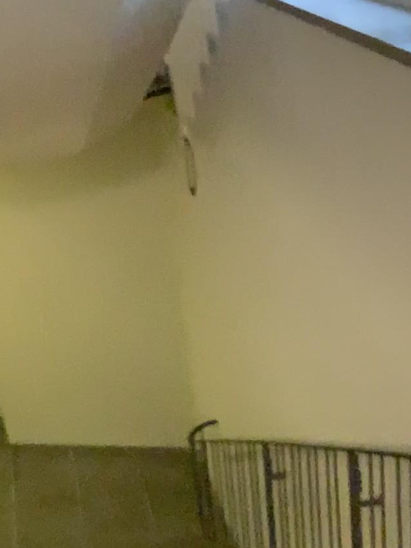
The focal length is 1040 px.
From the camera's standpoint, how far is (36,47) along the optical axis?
4.58m

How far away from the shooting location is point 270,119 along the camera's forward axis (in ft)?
14.3

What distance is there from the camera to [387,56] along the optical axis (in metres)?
3.12

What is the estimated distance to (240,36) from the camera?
4.60 metres

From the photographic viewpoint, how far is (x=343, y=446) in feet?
13.9

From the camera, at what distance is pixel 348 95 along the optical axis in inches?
138

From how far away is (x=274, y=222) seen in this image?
181 inches

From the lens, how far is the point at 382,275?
3.46m
